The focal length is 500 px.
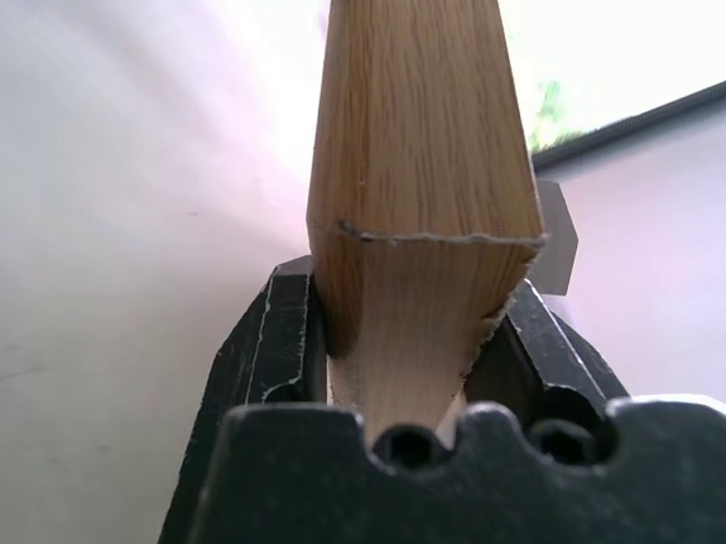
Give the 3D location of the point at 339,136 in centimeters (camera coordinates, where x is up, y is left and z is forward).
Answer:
(1.9, 0.3, 6.8)

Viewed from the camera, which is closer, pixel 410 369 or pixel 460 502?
pixel 460 502

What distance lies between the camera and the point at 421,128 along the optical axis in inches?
2.63

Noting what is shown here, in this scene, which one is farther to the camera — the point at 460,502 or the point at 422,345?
the point at 422,345

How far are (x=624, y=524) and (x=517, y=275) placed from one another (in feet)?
0.096

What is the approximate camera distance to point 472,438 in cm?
5.9

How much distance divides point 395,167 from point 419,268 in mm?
13

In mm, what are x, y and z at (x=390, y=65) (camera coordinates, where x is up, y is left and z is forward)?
(30, -4, 71)

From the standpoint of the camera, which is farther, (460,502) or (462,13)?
(462,13)

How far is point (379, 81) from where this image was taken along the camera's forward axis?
70 mm

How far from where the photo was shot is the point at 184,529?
6.1cm

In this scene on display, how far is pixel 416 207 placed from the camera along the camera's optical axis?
61 mm

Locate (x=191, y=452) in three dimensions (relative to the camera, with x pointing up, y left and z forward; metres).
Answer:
(-0.023, 0.022, 0.063)

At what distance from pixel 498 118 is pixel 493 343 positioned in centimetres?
3.3

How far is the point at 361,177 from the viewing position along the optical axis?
0.206 feet

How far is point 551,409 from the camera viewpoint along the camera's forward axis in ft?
0.213

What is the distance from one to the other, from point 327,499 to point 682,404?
0.045m

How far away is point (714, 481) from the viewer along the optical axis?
0.174 ft

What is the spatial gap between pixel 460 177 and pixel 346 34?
0.031 metres

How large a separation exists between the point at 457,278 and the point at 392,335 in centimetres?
1.5

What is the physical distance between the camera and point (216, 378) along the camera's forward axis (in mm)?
67
